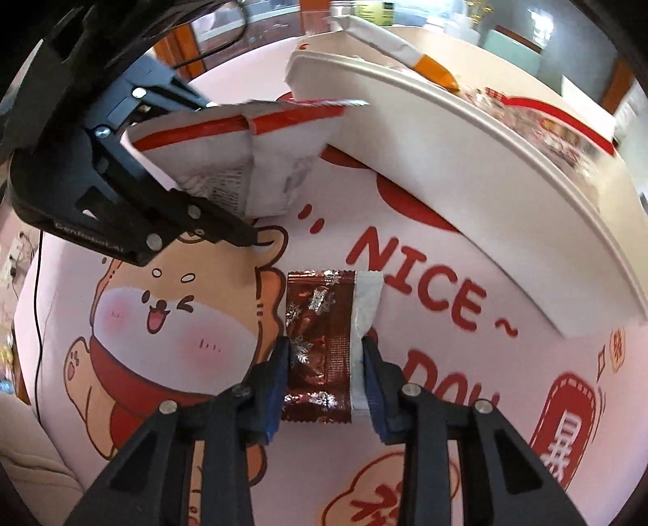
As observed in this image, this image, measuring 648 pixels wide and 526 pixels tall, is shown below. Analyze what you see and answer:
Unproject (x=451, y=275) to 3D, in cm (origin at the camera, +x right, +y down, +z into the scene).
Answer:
(7.8, -0.2, 13.9)

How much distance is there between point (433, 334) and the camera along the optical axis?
12.7 cm

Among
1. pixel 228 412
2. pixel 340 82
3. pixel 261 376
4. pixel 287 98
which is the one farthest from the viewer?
pixel 287 98

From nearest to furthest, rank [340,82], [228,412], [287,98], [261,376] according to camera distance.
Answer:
[228,412] < [261,376] < [340,82] < [287,98]

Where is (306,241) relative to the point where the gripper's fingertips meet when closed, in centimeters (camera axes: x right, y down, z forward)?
(-1.2, -5.9, 2.4)

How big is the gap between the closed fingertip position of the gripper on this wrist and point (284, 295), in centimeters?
3.8

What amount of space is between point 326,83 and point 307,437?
210mm

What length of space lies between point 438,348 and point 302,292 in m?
0.081

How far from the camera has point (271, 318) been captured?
0.136 metres

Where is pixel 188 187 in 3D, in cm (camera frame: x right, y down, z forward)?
(-6.3, -4.2, 9.6)

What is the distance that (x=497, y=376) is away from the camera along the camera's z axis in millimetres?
113

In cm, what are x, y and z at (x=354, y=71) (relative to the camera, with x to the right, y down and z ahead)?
(1.7, -11.5, 10.1)

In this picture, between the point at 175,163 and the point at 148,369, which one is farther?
the point at 148,369

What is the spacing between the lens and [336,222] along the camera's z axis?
0.157m

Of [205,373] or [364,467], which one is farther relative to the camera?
[205,373]

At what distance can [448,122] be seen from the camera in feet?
0.299

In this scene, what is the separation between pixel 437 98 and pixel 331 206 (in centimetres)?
9.8

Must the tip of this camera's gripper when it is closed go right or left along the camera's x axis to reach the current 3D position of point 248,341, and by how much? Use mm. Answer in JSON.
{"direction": "left", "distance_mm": 44}

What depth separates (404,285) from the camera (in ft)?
0.454

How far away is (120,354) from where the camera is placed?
129 millimetres

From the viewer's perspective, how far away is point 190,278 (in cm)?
14.8

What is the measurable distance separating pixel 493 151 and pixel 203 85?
44.2 cm

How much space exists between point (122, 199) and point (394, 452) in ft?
0.577

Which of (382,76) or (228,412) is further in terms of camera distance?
(382,76)

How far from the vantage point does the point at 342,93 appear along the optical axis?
124mm

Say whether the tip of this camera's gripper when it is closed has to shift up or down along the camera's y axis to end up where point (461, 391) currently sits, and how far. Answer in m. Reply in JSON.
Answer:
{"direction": "down", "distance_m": 0.027}

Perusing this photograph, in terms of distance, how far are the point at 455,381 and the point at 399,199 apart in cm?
12.4
